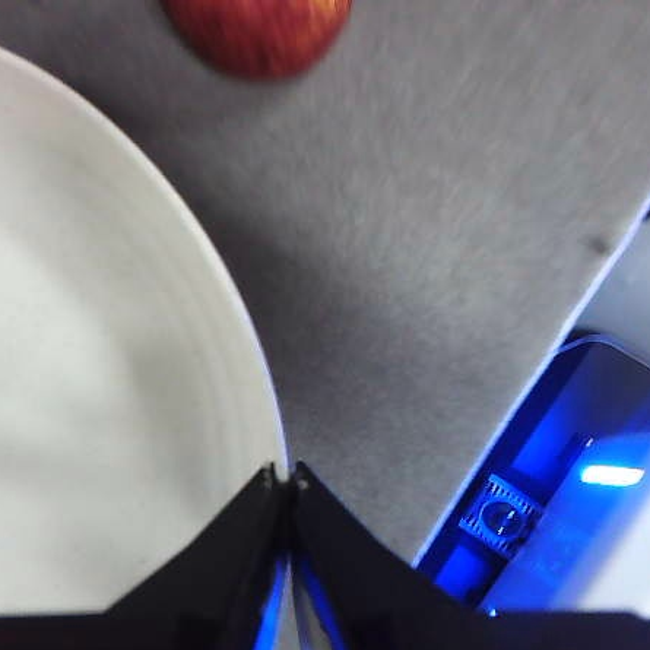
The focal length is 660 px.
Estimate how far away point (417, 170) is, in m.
0.262
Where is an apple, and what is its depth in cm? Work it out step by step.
Position in the image: (249, 37)
Edge pixels: (184, 39), (333, 39)
Apparent size = 333 - 184 = 149 px
True size ≈ 5.6 cm
Depth = focal length × true size / apparent size = 660 × 5.6 / 149 = 24.8 cm
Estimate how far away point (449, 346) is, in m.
0.253
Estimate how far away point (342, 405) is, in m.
0.256
